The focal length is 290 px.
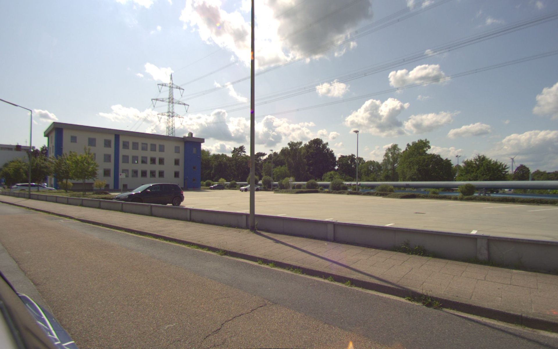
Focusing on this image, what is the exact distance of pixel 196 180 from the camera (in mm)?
73374

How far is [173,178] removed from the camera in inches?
2810

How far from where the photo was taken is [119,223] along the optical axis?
10.8 metres

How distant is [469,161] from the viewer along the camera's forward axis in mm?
57343

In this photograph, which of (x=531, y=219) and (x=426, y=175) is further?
(x=426, y=175)

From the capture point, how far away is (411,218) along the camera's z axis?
43.3ft

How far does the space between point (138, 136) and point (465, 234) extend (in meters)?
68.1

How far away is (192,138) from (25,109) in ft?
146

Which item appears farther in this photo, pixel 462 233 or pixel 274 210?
pixel 274 210

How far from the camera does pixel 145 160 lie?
7312cm

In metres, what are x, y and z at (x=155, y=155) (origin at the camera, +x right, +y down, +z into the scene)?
(-28.17, -4.08, 68.38)

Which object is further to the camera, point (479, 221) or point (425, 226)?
point (479, 221)

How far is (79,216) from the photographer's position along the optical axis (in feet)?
43.6

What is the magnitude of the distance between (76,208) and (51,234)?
410 inches

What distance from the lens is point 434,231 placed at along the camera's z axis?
9.08m

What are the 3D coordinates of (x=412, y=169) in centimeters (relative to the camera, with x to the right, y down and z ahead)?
(3722, -102, 7829)

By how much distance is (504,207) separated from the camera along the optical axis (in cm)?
1894

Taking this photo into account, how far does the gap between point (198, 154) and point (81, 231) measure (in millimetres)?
66060

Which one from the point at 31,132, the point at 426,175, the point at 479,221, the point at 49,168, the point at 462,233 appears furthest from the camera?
the point at 426,175

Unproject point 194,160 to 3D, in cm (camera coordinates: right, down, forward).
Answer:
(-2021, -307, 7309)

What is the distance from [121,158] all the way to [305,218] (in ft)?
202

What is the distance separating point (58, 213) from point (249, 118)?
41.4ft

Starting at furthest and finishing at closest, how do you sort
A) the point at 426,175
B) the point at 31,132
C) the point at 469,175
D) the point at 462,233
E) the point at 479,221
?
the point at 426,175 > the point at 469,175 > the point at 31,132 > the point at 479,221 > the point at 462,233
